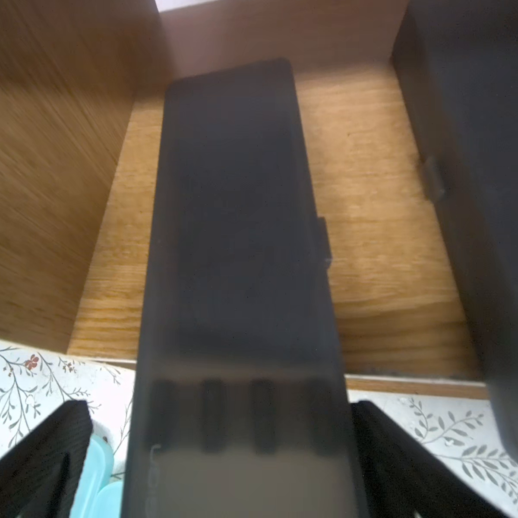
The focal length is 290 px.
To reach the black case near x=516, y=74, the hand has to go right.
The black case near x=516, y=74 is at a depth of 11.6 cm.
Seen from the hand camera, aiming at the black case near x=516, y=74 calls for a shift up.
